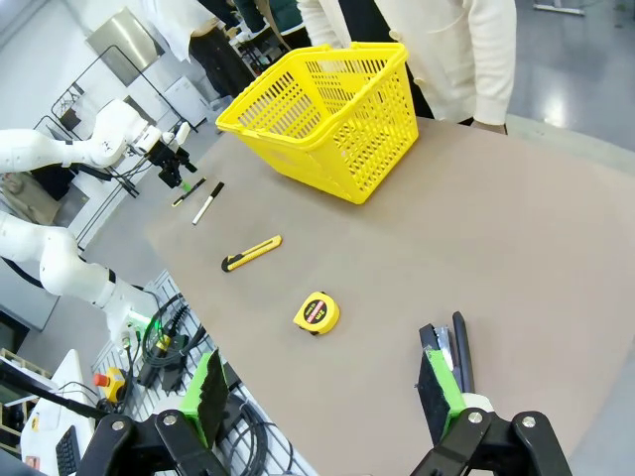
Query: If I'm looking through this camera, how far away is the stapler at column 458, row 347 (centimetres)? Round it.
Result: 38 centimetres, roughly.
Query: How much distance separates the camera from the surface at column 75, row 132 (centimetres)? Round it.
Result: Approximately 335 centimetres.
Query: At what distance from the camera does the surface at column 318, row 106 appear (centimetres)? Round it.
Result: 81 centimetres.
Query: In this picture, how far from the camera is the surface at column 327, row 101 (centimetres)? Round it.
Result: 78 centimetres, roughly.
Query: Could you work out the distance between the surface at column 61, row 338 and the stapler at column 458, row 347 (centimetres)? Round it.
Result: Straight line: 427 centimetres.
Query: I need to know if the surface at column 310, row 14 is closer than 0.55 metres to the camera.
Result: Nope.
